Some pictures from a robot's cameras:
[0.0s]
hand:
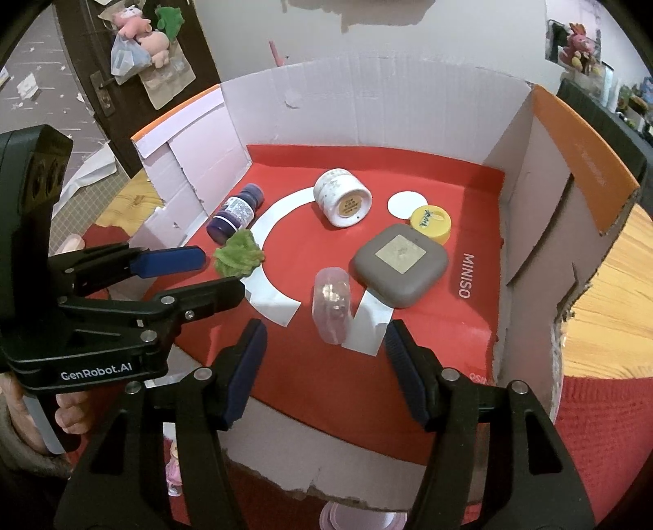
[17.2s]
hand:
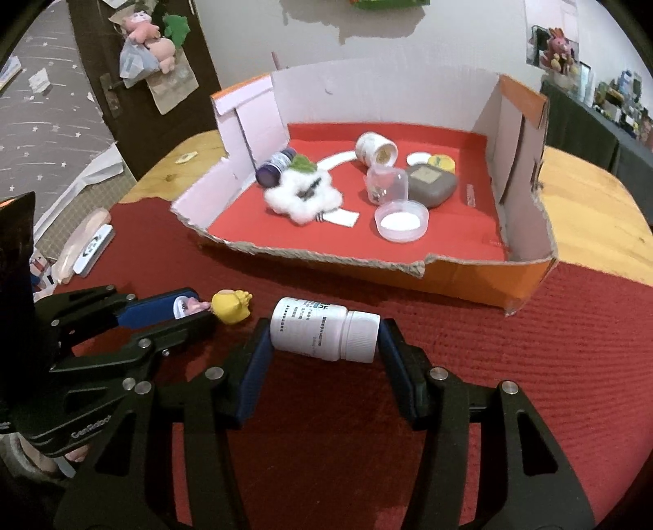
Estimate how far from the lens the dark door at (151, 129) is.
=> 95.6 centimeters
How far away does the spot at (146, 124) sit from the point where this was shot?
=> 91.9 centimeters
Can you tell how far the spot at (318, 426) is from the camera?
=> 11.4 centimeters
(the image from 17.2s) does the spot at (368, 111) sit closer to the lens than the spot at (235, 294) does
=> no
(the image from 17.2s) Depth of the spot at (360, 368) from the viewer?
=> 13.1 centimeters
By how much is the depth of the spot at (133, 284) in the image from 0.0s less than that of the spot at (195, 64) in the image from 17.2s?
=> 85.9 centimeters
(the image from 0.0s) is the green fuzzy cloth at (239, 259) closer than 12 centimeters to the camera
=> no
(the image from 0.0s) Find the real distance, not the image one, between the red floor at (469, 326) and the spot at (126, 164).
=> 138.6 centimeters
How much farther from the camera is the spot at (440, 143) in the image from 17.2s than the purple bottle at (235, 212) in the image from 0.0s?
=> 6.1 centimeters
